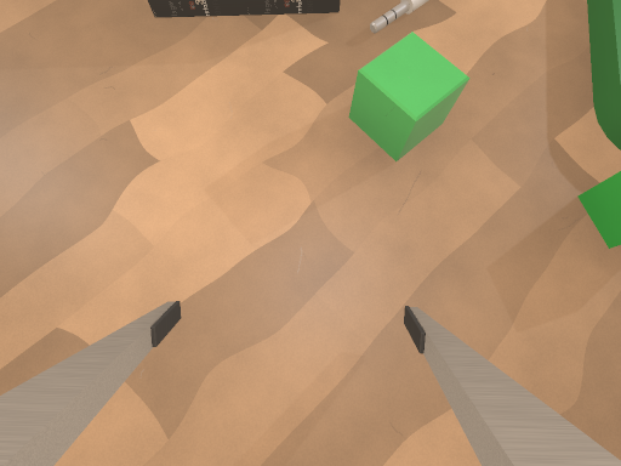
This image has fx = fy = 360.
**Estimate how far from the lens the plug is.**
about 8.7 inches

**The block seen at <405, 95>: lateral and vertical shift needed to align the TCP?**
right by 2.0 inches and up by 3.7 inches

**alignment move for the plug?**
right by 2.3 inches and up by 6.0 inches

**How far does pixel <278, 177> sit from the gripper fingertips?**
about 2.8 inches

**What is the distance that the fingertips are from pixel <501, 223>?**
about 4.6 inches

